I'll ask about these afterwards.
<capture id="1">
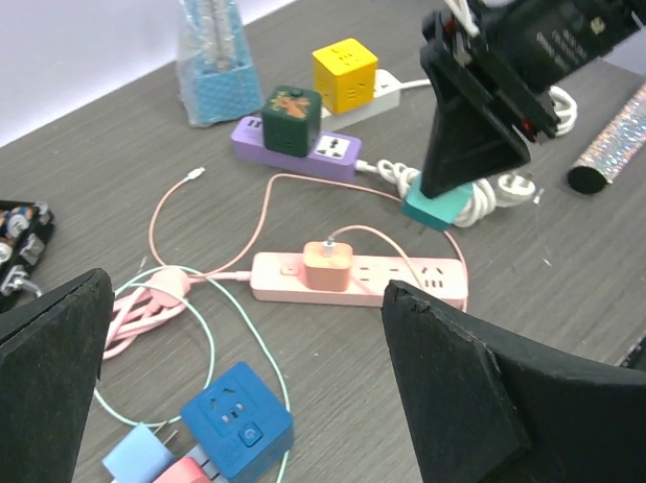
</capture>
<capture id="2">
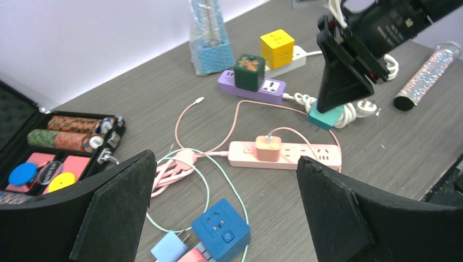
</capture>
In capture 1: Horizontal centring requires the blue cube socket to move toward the left.
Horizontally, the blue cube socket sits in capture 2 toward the right.
